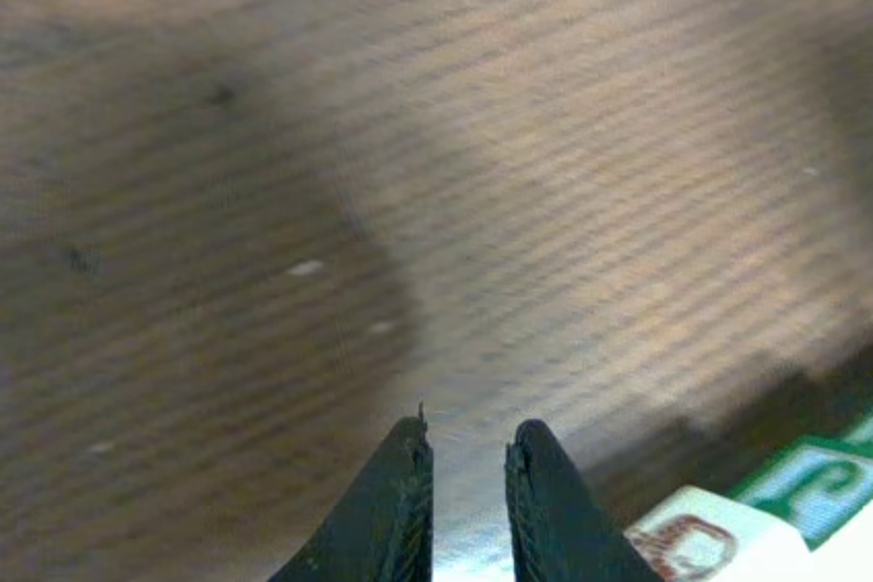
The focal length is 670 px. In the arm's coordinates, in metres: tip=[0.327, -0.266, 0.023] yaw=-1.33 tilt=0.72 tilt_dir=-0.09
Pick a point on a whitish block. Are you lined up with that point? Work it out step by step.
Whitish block: pixel (710, 543)
Going straight down, the gripper lands at: (418, 433)
Gap right in the picture: about 0.044 m
Gap up in the picture: about -0.016 m
Picture right, in the arm's axes = (cos(yaw), sin(yaw)) = (cos(-1.33), sin(-1.33)) = (0.238, -0.971)
Picture up, in the arm's axes = (-sin(yaw), cos(yaw)) = (0.971, 0.238)
Move = gap right * picture right + gap up * picture up = 0.044 * (0.238, -0.971) + (-0.016) * (0.971, 0.238) = (-0.005, -0.047) m
New position = tip + move = (0.327, -0.266) + (-0.005, -0.047) = (0.322, -0.313) m
Distance to move = sqrt((-0.005)^2 + (-0.047)^2) = 0.047 m
Lined up (within 0.02 m)? 0.047 >= 0.02, so no
